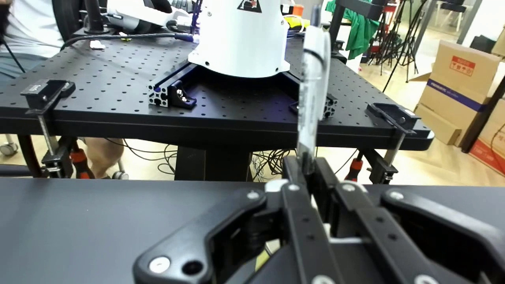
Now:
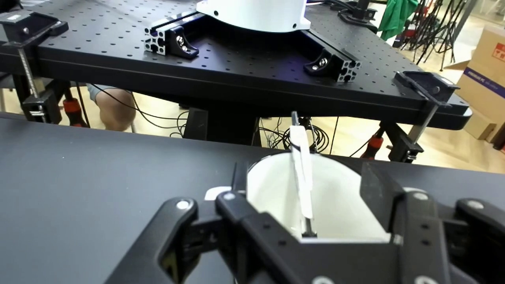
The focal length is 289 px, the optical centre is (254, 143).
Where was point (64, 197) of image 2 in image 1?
[97, 247]
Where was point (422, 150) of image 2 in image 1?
[397, 171]
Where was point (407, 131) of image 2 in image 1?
[383, 155]
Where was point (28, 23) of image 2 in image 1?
[46, 91]
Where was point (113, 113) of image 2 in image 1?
[102, 151]
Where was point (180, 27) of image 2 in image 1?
[179, 82]
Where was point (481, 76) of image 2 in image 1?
[443, 86]
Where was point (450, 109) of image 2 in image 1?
[415, 135]
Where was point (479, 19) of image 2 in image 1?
[435, 32]
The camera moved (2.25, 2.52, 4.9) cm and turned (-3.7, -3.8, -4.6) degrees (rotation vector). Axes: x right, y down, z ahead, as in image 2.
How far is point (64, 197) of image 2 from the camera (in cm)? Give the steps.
In image 1: (97, 247)
Lens distortion: small
Corrected for the turn = (97, 247) rotated by (3.7, 3.8, 4.6) degrees = (117, 212)
Shift in x = 117 - 64 = 53 px
Pixels from centre = 117 - 254 = -137 px
Depth = (focal length · move right - pixels from centre · move ahead) / shift = (289 · 2.25 - (-137) · 4.9) / 53 = (650.25 - (-671.3)) / 53 = 1321.55 / 53 = 24.9 cm
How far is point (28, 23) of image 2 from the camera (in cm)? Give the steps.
In image 1: (46, 91)
Lens distortion: small
Corrected for the turn = (46, 91) rotated by (3.7, 3.8, 4.6) degrees = (76, 59)
Shift in x = 76 - 28 = 48 px
Pixels from centre = 76 - 254 = -178 px
Depth = (focal length · move right - pixels from centre · move ahead) / shift = (289 · 2.25 - (-178) · 4.9) / 48 = (650.25 - (-872.2)) / 48 = 1522.45 / 48 = 31.7 cm
